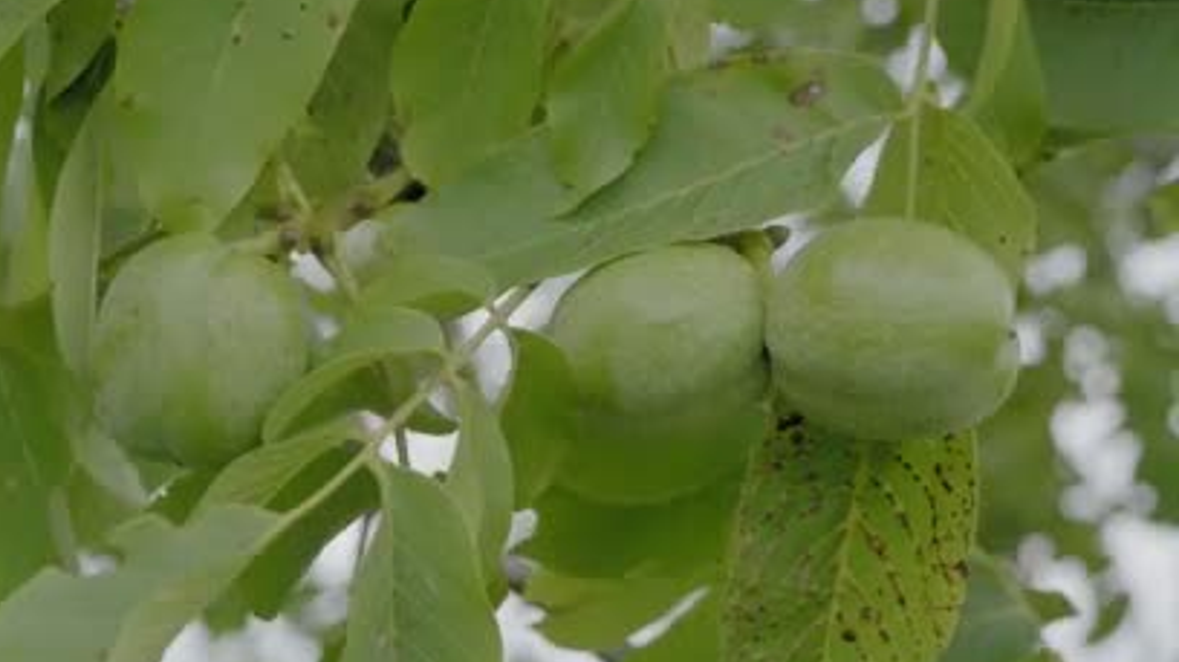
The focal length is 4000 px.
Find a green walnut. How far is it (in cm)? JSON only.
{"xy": [663, 374], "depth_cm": 73.7}
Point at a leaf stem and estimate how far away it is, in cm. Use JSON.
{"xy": [406, 411], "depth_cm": 75.5}
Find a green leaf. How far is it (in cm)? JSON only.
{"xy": [680, 174], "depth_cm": 76.7}
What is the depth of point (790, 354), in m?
0.73
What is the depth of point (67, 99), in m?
0.85
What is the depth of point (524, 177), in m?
0.77
